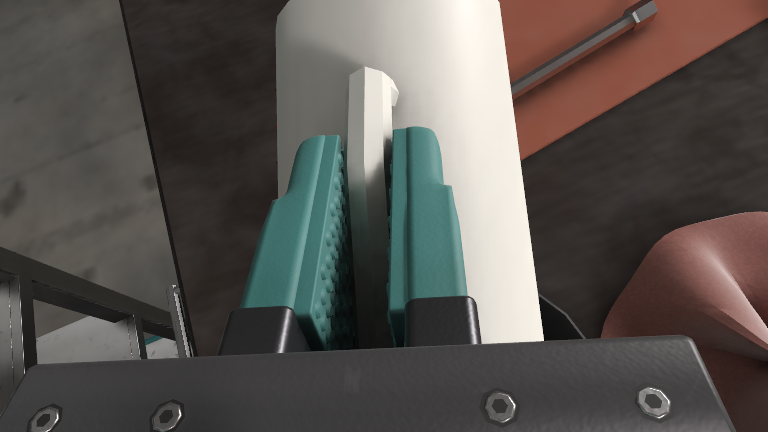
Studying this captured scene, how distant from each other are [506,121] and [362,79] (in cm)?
7.8

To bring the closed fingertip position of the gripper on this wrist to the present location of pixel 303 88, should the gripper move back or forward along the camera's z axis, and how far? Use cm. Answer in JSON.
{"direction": "forward", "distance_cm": 4.6}

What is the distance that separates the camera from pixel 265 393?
6.5 cm

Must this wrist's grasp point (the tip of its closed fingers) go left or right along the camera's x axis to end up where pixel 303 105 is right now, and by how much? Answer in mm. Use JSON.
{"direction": "left", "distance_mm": 27}

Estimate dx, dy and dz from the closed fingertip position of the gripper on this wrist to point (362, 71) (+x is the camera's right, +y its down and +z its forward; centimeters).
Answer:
(-0.4, -3.0, -0.6)

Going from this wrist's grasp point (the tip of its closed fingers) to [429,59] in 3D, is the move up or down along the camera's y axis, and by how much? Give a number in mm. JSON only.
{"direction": "up", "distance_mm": 46}

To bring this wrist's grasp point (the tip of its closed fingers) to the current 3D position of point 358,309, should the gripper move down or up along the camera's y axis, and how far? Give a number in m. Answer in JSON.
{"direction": "down", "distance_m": 0.028}

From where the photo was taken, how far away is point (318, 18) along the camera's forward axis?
174 mm

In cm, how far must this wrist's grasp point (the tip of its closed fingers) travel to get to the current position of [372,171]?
2.0

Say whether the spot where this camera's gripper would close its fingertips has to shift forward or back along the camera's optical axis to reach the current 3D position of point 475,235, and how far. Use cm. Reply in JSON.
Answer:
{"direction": "forward", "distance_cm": 3.2}

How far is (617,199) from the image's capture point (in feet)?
1.08

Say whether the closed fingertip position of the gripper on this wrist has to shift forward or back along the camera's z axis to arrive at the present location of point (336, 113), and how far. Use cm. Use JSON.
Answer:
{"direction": "forward", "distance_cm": 3.6}

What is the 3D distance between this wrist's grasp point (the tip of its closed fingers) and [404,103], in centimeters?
4.5

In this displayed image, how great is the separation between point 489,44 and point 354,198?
0.10 m

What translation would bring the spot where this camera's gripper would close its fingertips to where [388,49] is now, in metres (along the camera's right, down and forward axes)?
(0.003, -0.049, 0.034)

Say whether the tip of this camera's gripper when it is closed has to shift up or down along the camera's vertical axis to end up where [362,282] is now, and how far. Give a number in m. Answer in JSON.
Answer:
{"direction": "down", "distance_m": 0.022}

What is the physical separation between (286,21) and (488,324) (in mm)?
134

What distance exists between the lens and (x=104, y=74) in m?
1.73

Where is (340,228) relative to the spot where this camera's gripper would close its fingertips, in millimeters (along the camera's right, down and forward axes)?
(-8, 10, -20)

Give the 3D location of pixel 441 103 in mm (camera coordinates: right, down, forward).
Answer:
(19, -38, 165)
